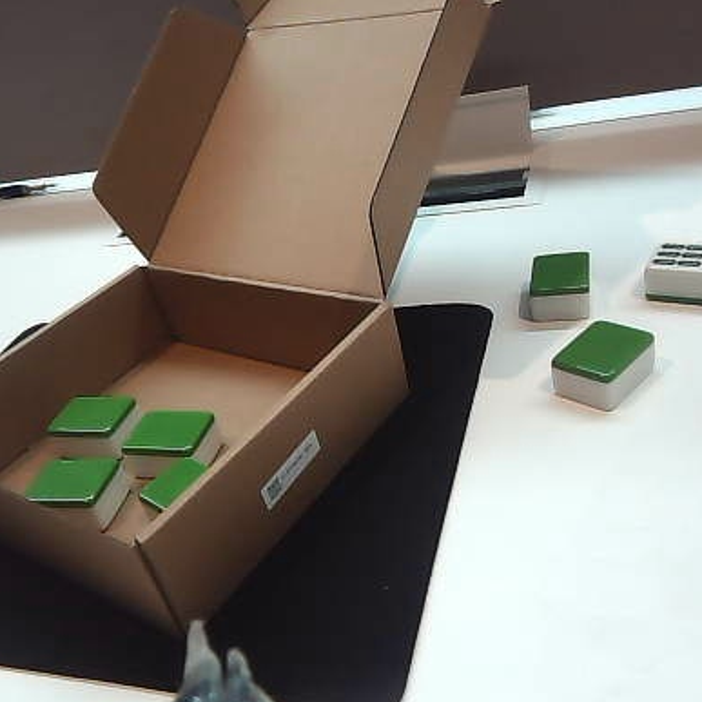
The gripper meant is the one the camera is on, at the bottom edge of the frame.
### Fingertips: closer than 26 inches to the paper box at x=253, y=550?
Yes.

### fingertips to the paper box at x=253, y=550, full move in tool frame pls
Left 0.6 inches; down 7.5 inches; forward 8.3 inches.

